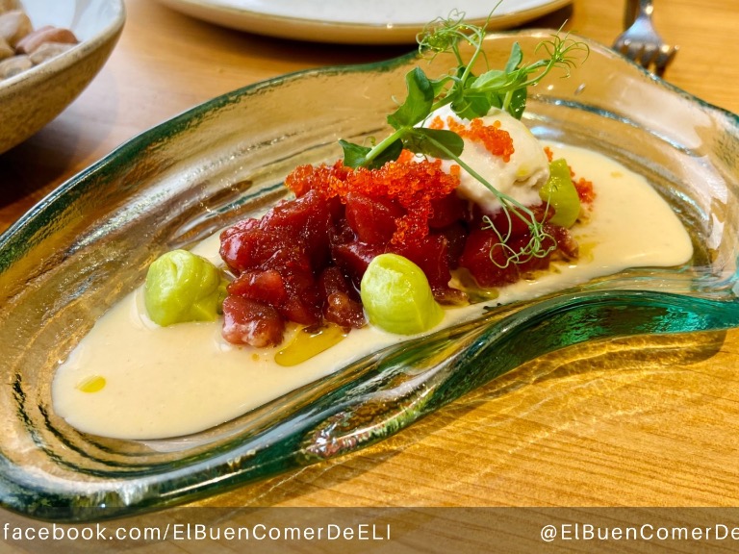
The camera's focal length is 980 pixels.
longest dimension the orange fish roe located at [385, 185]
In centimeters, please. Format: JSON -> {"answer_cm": 5.0}
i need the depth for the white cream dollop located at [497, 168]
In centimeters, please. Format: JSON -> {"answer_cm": 30.8}
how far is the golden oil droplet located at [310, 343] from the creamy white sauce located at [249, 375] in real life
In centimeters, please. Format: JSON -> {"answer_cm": 2.2}
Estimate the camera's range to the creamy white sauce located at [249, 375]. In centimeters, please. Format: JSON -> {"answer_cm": 28.4}
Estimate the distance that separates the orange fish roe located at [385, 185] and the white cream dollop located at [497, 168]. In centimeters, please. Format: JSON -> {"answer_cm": 3.7}
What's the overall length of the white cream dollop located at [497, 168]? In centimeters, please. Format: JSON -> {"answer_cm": 4.4}
